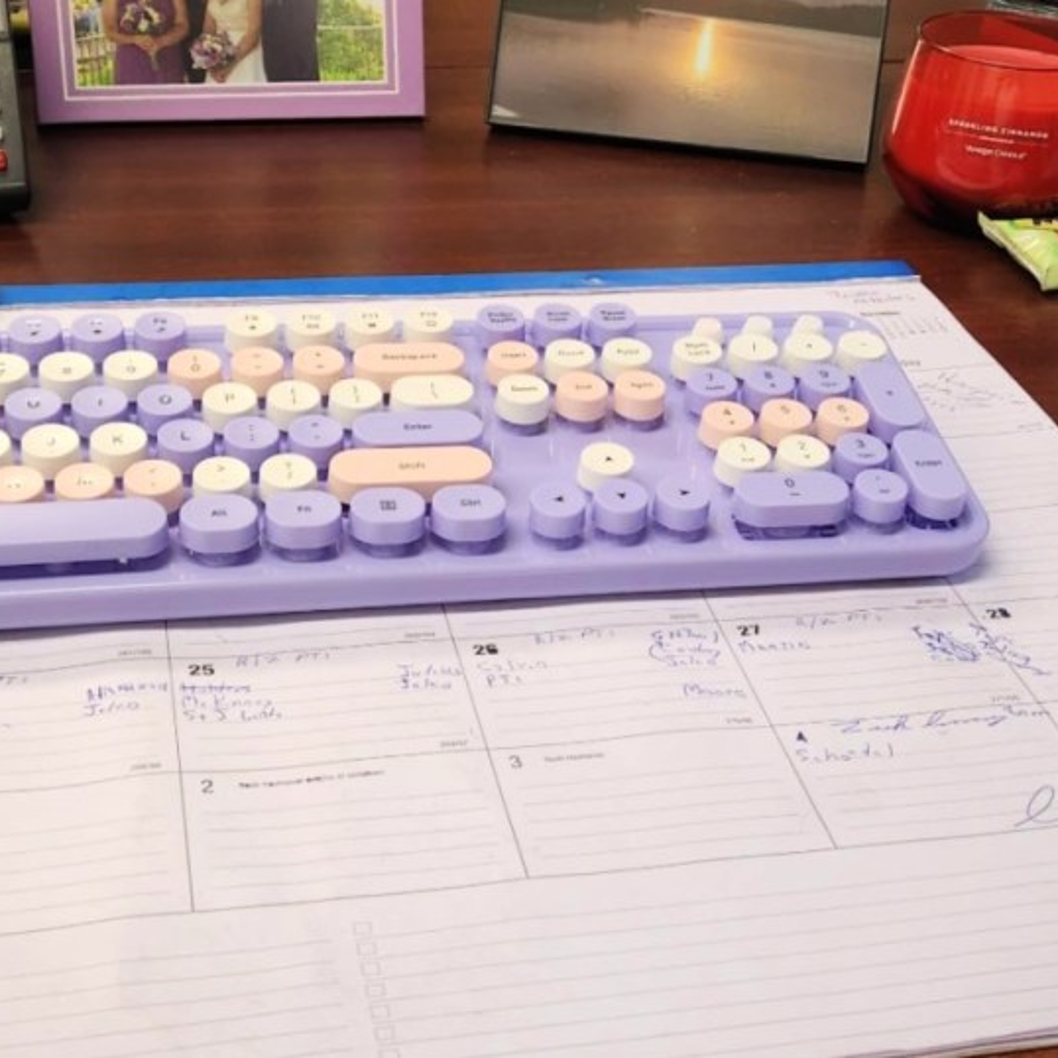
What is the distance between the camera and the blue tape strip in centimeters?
76.8
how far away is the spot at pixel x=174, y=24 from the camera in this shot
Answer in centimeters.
87.7
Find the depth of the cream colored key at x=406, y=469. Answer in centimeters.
63.8
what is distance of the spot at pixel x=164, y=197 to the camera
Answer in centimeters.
84.3
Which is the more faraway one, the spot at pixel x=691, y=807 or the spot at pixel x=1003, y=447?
spot at pixel x=1003, y=447
